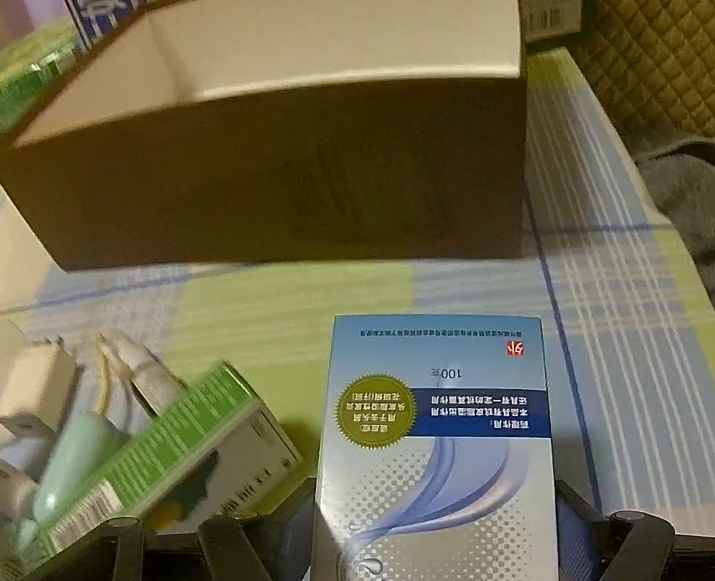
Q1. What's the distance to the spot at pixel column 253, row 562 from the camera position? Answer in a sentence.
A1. The distance from the camera to the spot at pixel column 253, row 562 is 0.08 meters.

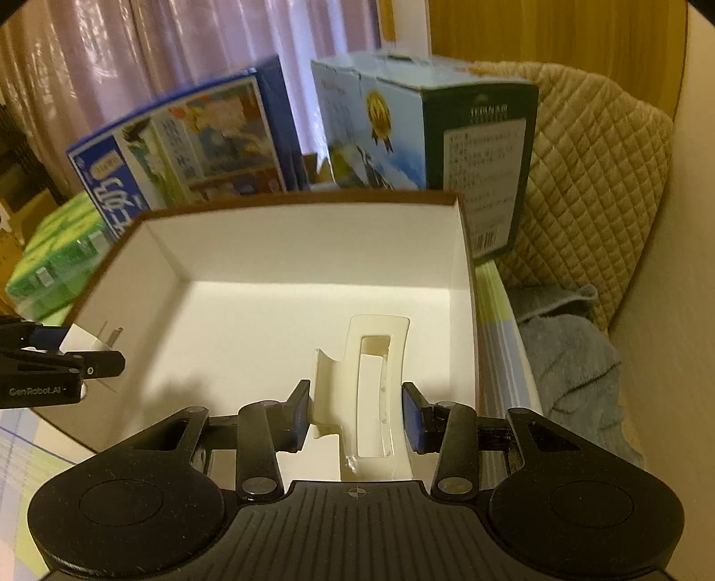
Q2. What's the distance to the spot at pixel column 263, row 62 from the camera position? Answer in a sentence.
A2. The distance from the camera to the spot at pixel column 263, row 62 is 0.25 meters.

